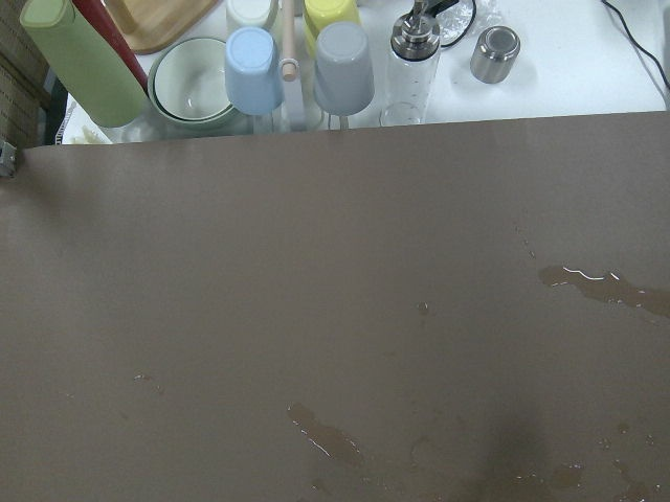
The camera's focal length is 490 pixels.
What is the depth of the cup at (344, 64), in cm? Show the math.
Physical size ≈ 10.1 cm
Edge pixels: (344, 22), (344, 116)
Size in pixels = 116 - 22 = 94 px
Distance from the camera = focal length × physical size / size in pixels = 490 × 10.1 / 94 = 52.6 cm
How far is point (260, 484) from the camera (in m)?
0.450
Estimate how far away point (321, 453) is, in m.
0.457
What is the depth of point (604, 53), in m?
0.695
